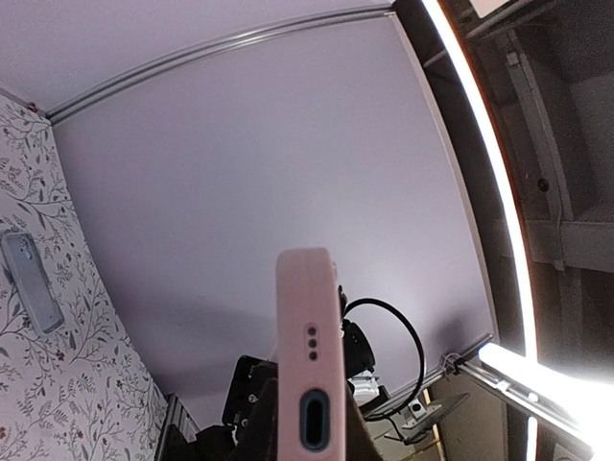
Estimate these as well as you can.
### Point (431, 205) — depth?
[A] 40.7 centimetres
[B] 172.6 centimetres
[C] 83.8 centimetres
C

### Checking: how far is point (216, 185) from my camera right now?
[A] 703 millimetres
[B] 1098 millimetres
A

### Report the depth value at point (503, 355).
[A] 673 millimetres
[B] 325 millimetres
A

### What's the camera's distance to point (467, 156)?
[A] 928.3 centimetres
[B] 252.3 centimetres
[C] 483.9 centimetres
B

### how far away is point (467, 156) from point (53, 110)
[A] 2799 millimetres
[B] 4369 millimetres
A

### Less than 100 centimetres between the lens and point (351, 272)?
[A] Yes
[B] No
A

